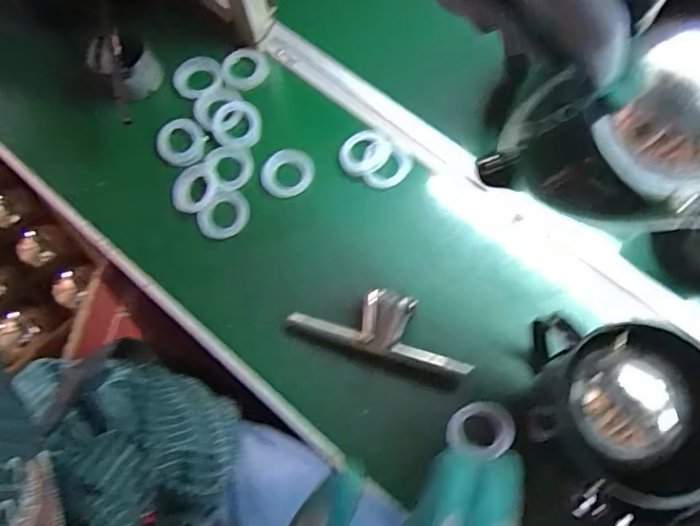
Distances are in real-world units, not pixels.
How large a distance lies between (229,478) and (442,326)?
286mm

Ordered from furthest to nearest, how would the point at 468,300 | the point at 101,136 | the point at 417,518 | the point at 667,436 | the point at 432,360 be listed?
the point at 101,136 > the point at 468,300 > the point at 432,360 > the point at 667,436 > the point at 417,518

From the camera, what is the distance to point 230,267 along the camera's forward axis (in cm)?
66.6

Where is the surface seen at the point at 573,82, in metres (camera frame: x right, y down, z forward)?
(0.119, -0.096, 0.281)

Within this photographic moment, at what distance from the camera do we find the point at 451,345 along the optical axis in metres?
0.613

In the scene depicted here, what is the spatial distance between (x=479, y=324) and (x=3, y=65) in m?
0.702

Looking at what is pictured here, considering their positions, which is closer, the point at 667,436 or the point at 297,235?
the point at 667,436

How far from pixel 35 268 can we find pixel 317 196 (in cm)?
56.5

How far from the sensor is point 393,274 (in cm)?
64.6

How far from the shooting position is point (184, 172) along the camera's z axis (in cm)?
64.3

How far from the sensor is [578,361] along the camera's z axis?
1.406ft

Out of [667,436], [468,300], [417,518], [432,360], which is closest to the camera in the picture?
[417,518]

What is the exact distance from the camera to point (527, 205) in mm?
622

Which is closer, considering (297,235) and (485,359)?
(485,359)

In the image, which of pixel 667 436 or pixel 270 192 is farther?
pixel 270 192

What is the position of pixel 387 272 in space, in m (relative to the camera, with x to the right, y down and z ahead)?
(0.046, 0.012, 0.647)

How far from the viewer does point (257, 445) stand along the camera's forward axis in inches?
21.21

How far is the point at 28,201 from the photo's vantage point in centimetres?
94.8

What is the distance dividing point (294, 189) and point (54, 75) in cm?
36.9

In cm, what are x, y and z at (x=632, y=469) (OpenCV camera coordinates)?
(22.5, 16.3, 41.8)

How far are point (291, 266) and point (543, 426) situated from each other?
339 mm

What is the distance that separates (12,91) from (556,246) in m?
0.728

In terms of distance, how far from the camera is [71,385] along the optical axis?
504 millimetres
